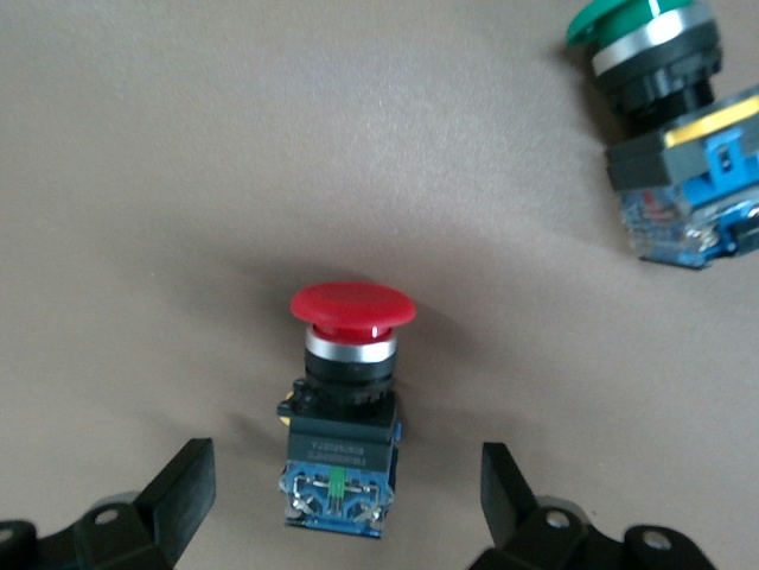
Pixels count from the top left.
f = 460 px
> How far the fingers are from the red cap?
~59 mm
